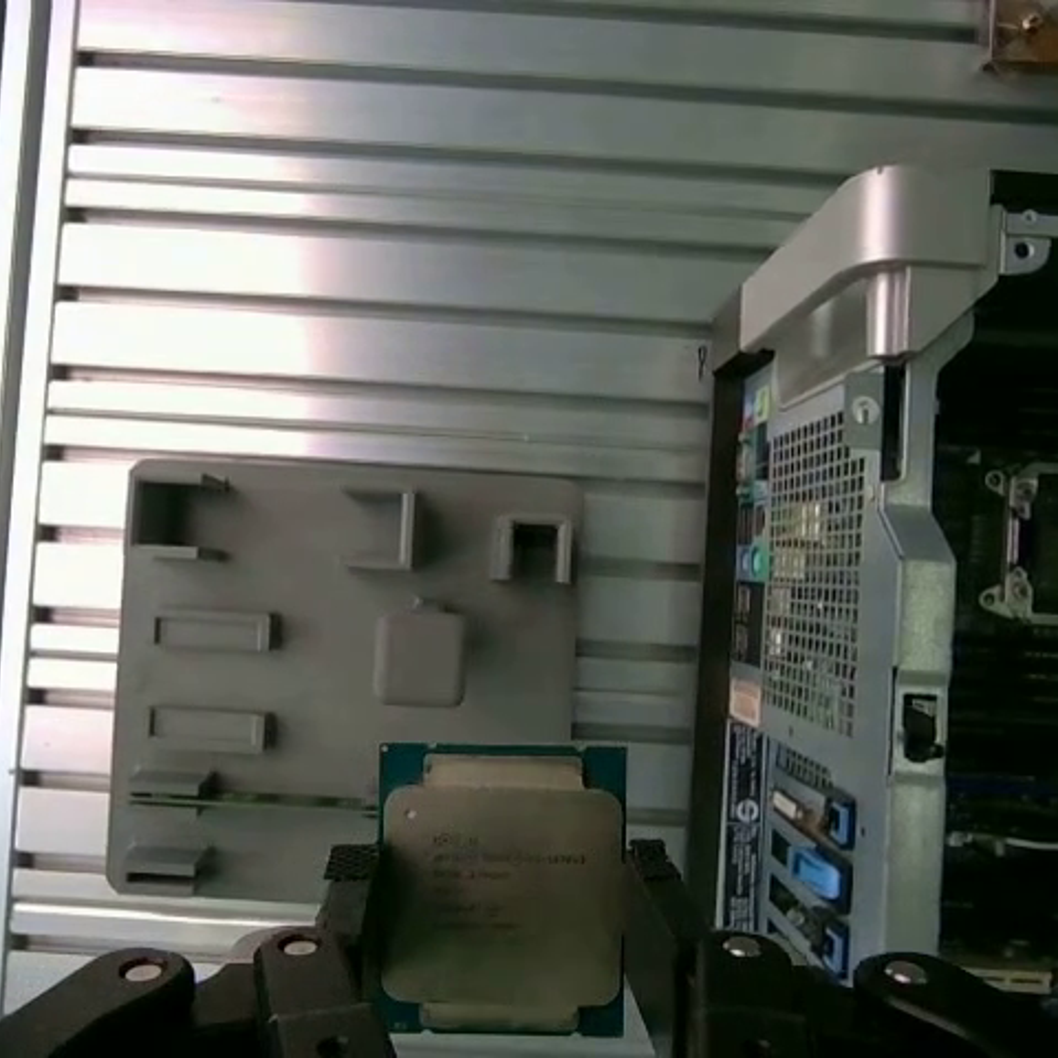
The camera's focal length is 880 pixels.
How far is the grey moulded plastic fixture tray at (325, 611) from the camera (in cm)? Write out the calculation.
Actual size ~ 21.7 cm
Opposite edges: (119, 671), (572, 695)
Size in the image = sqrt((572 - 119)**2 + (695 - 671)**2) = 454 px
Depth = focal length * actual size / size in the image = 880 * 21.7 / 454 = 42.1 cm
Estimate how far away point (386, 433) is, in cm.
43.0
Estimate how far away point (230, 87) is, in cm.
43.6
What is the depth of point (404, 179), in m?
0.434
